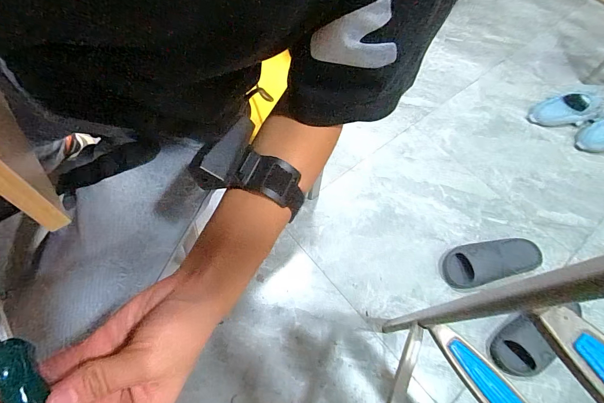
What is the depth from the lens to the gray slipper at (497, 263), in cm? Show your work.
Edges: (441, 274), (540, 250)
Real size across the view: about 27.4 cm
Size in the image = sqrt((540 - 441)^2 + (274 - 250)^2) = 102 px
Focal length: about 320 px
Distance = focal length * real size / size in the image = 320 * 27.4 / 102 = 86.0 cm
